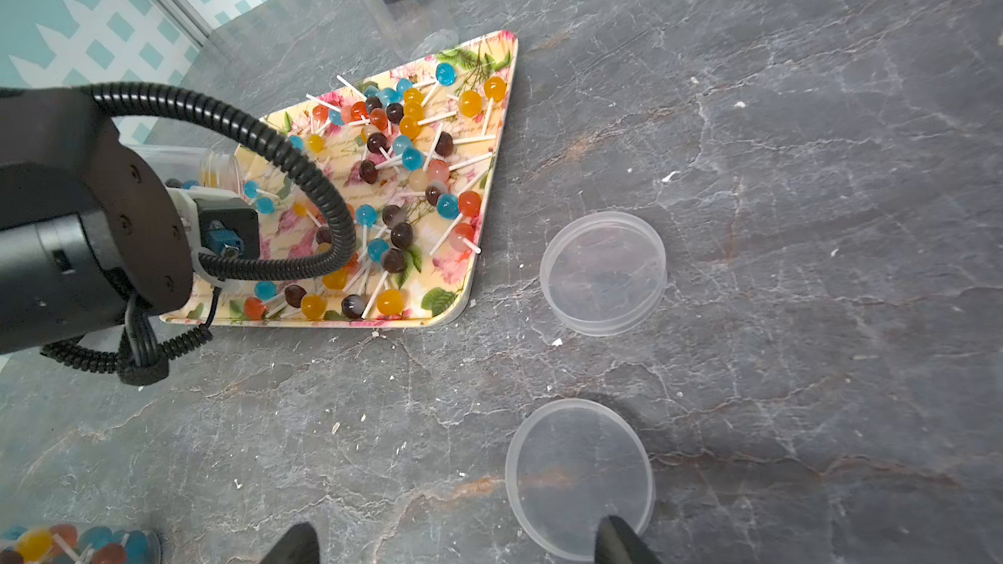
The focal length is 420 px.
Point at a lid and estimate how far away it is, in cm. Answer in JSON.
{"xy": [607, 259], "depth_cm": 19.9}
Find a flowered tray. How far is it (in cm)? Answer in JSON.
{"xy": [434, 283], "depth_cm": 24.6}
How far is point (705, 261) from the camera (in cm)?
18.4
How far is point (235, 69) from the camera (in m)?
0.586
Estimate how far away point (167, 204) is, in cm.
18.0
